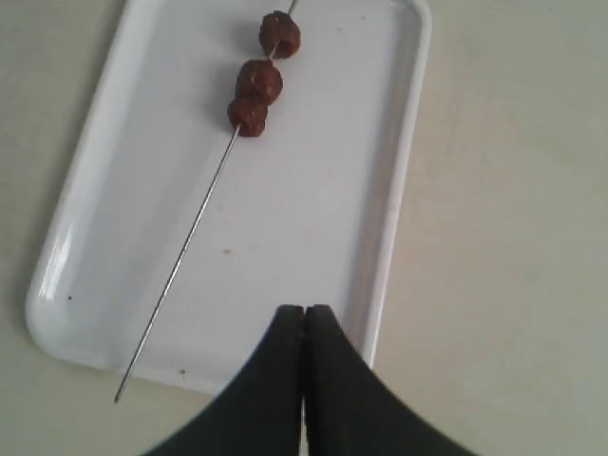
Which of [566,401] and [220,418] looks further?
[566,401]

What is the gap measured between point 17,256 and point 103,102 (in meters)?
0.108

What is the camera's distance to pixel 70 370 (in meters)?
0.267

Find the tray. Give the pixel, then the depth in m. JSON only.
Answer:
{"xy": [323, 190], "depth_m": 0.274}

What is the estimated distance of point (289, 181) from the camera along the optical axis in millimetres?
278

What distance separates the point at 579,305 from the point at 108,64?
1.031ft

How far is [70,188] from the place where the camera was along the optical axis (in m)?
0.291

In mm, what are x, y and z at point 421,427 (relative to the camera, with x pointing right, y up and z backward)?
(17, -31, -68)

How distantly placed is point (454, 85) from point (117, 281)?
0.231 meters

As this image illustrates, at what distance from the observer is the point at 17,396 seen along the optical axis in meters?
0.266

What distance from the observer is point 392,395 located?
7.8 centimetres

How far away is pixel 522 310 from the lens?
0.246 m

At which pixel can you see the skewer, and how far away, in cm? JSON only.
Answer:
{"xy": [177, 267], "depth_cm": 27.1}

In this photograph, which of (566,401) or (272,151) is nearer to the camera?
(566,401)

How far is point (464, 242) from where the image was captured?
10.16 inches

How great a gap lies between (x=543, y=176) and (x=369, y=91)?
0.110 m

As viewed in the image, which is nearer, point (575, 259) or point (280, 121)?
point (575, 259)

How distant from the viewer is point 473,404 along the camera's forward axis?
0.238 metres

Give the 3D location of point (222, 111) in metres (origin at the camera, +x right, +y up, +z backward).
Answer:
(-0.050, 0.062, -0.295)
